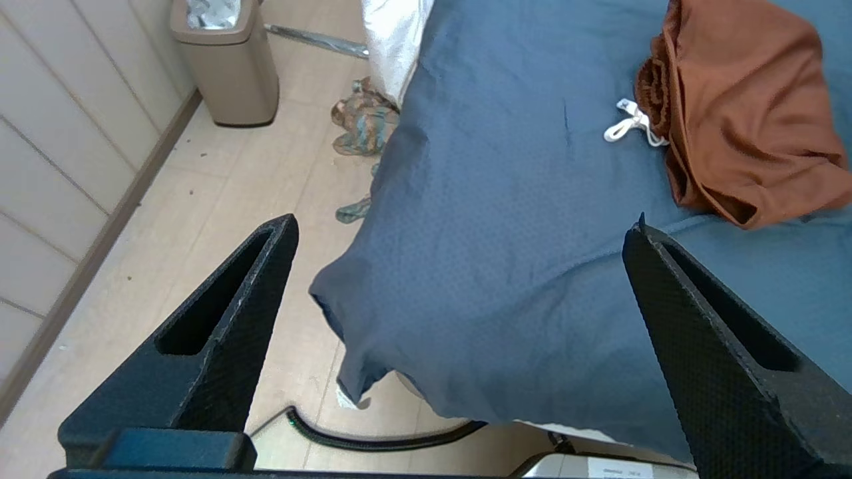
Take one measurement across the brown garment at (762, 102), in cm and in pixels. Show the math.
Real size ~ 19.4 cm
Edges: (652, 128), (827, 87)
Size in the image = sqrt((827 - 652)**2 + (128 - 87)**2) = 180 px
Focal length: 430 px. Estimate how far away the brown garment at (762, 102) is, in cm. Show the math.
Distance from the camera = focal length * real size / size in the image = 430 * 19.4 / 180 = 46.3 cm
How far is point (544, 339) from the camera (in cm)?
39.7
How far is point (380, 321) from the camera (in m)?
0.41
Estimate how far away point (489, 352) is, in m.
0.40
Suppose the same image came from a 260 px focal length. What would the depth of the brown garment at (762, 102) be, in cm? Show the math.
Distance from the camera = focal length * real size / size in the image = 260 * 19.4 / 180 = 28.0 cm
